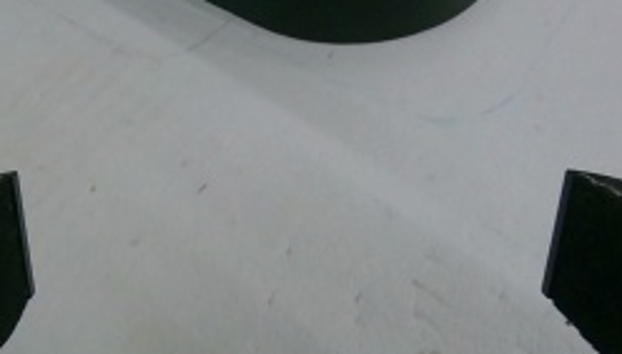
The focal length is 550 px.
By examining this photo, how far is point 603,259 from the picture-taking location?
0.091 meters

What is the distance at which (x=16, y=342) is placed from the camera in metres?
0.171

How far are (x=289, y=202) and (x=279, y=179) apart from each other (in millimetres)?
11

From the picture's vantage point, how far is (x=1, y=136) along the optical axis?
0.222m

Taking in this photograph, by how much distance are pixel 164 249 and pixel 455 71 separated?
0.467ft

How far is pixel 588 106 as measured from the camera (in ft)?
0.755

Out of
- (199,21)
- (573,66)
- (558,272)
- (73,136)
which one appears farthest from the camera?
(199,21)

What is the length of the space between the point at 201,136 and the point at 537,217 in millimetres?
128

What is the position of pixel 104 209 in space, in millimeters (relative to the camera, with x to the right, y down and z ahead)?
(-80, 13, 202)

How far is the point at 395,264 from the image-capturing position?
7.49 inches

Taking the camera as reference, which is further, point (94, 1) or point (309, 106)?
point (94, 1)

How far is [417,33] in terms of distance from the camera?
0.839 feet

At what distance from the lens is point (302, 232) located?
0.197 m

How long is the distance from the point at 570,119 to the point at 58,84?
218mm

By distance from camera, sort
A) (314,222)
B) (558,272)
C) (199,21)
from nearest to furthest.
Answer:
(558,272) < (314,222) < (199,21)

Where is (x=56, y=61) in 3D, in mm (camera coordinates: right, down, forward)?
(-124, -56, 249)

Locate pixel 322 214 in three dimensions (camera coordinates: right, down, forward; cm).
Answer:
(0.3, 1.4, 20.1)

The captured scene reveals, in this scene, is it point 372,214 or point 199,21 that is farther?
point 199,21

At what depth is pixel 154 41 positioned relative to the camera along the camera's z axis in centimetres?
25.6

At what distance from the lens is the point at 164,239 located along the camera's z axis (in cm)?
19.4

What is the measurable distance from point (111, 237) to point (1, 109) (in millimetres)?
94

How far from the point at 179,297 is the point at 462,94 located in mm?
140

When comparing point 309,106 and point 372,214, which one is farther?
point 309,106
